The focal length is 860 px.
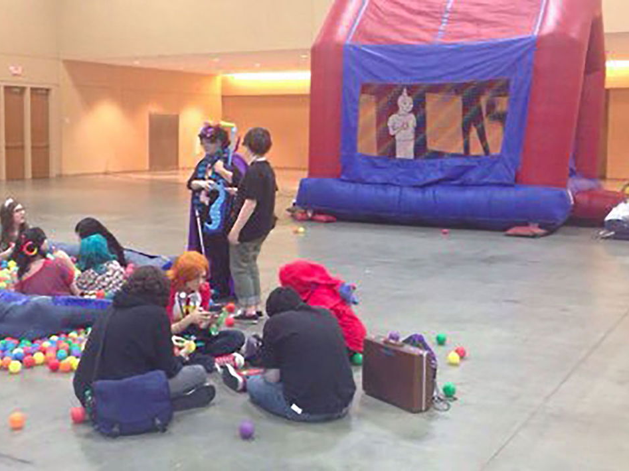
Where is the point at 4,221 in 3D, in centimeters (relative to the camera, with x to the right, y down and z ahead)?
(-285, -13, 796)

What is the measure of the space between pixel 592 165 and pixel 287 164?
16.5m

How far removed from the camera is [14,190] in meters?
19.7

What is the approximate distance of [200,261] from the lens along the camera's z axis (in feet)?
17.5

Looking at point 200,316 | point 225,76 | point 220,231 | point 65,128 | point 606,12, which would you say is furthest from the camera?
point 225,76

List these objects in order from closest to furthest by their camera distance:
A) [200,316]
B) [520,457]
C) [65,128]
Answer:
1. [520,457]
2. [200,316]
3. [65,128]

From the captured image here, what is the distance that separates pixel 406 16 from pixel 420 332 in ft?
28.9

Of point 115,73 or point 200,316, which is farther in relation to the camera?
point 115,73

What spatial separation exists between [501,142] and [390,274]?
466 cm

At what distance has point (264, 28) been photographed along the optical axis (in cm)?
2111

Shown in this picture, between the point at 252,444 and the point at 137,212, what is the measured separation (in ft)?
36.5

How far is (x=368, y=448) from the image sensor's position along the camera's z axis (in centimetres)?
419

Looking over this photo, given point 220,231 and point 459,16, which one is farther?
point 459,16

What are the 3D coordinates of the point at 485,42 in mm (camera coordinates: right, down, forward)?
(2558, -2892, 12887)

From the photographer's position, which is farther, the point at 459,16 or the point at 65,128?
the point at 65,128

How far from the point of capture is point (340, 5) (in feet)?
48.5

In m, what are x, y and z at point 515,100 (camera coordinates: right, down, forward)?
(2.95, -1.98, 12.61)

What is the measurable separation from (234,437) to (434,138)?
32.0 feet

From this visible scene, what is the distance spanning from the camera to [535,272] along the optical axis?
30.5 ft

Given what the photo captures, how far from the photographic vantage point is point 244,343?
5648 mm

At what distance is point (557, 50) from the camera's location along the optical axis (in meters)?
12.3

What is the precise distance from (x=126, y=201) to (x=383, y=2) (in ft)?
20.8

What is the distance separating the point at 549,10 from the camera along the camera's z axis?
1286cm
